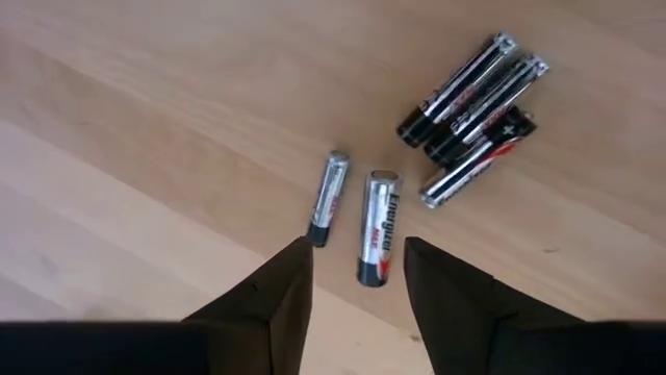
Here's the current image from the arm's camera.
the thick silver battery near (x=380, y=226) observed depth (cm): 12.8
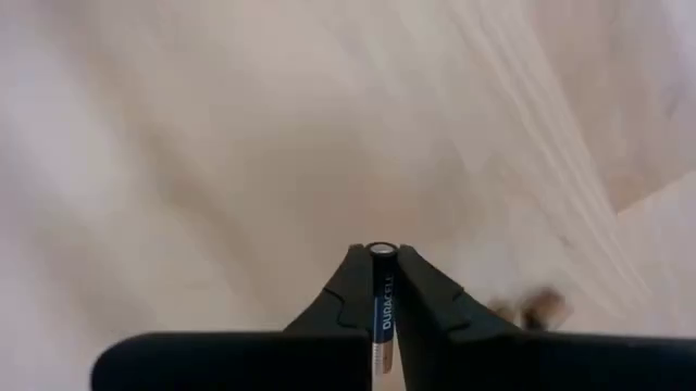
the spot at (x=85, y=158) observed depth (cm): 11.1
